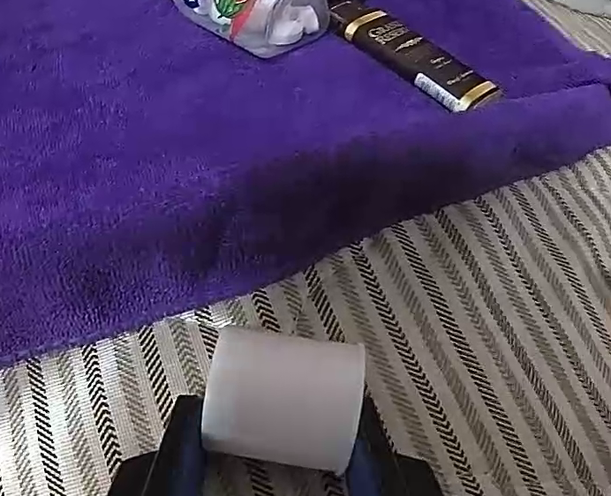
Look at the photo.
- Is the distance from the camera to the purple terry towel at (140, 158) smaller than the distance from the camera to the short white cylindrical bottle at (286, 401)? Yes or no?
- no
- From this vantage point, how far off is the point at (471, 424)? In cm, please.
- 13.0 cm
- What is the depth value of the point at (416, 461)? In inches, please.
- 3.7 in
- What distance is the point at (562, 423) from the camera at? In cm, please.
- 13.2 cm
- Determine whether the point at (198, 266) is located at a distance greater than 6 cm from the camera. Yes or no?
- yes
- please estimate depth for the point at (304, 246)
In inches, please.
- 5.5 in
